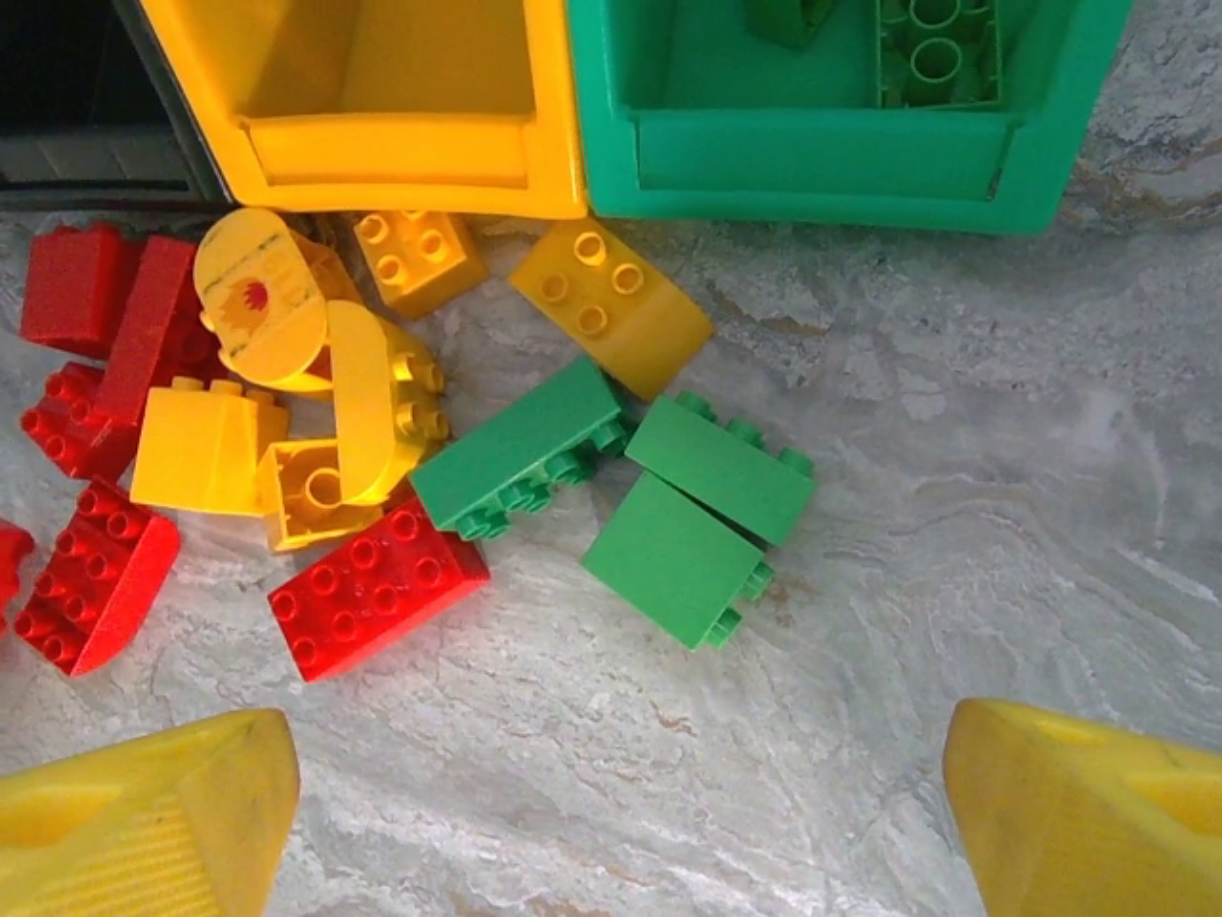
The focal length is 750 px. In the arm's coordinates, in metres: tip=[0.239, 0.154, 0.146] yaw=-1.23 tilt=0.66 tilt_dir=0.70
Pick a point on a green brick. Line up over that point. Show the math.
Green brick: at (669, 554)
Spot straight below the gripper: (738, 653)
Error right in the picture ≈ -0.014 m
Error up in the picture ≈ 0.027 m
Picture right, in the arm's axes = (cos(yaw), sin(yaw)) = (cos(-1.23), sin(-1.23)) = (0.334, -0.942)
Picture up, in the arm's axes = (-sin(yaw), cos(yaw)) = (0.942, 0.334)
Move = error right * picture right + error up * picture up = -0.014 * (0.334, -0.942) + 0.027 * (0.942, 0.334) = (0.021, 0.022) m
Goal = tip + move = (0.239, 0.154) + (0.021, 0.022) = (0.260, 0.176) m
Length of the move = sqrt(0.021^2 + 0.022^2) = 0.030 m
Lined up already (within 0.02 m)? 0.030 >= 0.02, so no
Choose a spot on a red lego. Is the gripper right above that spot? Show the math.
Red lego: at (104, 574)
Spot straight below the gripper: (738, 653)
Error right in the picture ≈ -0.209 m
Error up in the picture ≈ 0.027 m
Picture right, in the arm's axes = (cos(yaw), sin(yaw)) = (cos(-1.23), sin(-1.23)) = (0.334, -0.942)
Picture up, in the arm's axes = (-sin(yaw), cos(yaw)) = (0.942, 0.334)
Move = error right * picture right + error up * picture up = -0.209 * (0.334, -0.942) + 0.027 * (0.942, 0.334) = (-0.044, 0.206) m
Goal = tip + move = (0.239, 0.154) + (-0.044, 0.206) = (0.195, 0.360) m
Length of the move = sqrt((-0.044)^2 + 0.206^2) = 0.211 m
Lined up (within 0.02 m)? 0.211 >= 0.02, so no
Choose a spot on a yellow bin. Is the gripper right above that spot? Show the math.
Yellow bin: at (354, 86)
Spot straight below the gripper: (738, 653)
Error right in the picture ≈ -0.128 m
Error up in the picture ≈ 0.201 m
Picture right, in the arm's axes = (cos(yaw), sin(yaw)) = (cos(-1.23), sin(-1.23)) = (0.334, -0.942)
Picture up, in the arm's axes = (-sin(yaw), cos(yaw)) = (0.942, 0.334)
Move = error right * picture right + error up * picture up = -0.128 * (0.334, -0.942) + 0.201 * (0.942, 0.334) = (0.147, 0.188) m
Goal = tip + move = (0.239, 0.154) + (0.147, 0.188) = (0.386, 0.342) m
Length of the move = sqrt(0.147^2 + 0.188^2) = 0.239 m
Lined up (within 0.02 m)? 0.239 >= 0.02, so no
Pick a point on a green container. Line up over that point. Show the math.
Green container: at (718, 123)
Spot straight below the gripper: (738, 653)
Error right in the picture ≈ 0.008 m, ignoring height (the point only appears left of the landing spot because of the viewpoint)
Error up in the picture ≈ 0.135 m
Picture right, in the arm's axes = (cos(yaw), sin(yaw)) = (cos(-1.23), sin(-1.23)) = (0.334, -0.942)
Picture up, in the arm's axes = (-sin(yaw), cos(yaw)) = (0.942, 0.334)
Move = error right * picture right + error up * picture up = 0.008 * (0.334, -0.942) + 0.135 * (0.942, 0.334) = (0.130, 0.038) m
Goal = tip + move = (0.239, 0.154) + (0.130, 0.038) = (0.369, 0.192) m
Length of the move = sqrt(0.130^2 + 0.038^2) = 0.135 m
Lined up already (within 0.02 m)? 0.135 >= 0.02, so no
